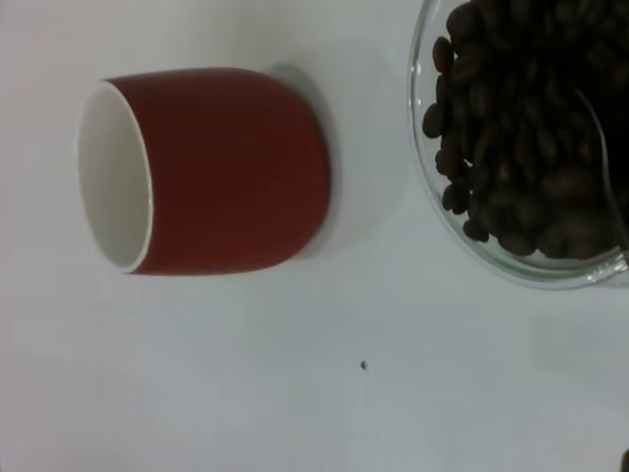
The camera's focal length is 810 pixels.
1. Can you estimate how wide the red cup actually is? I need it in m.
0.113 m
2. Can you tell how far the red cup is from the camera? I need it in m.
0.329 m
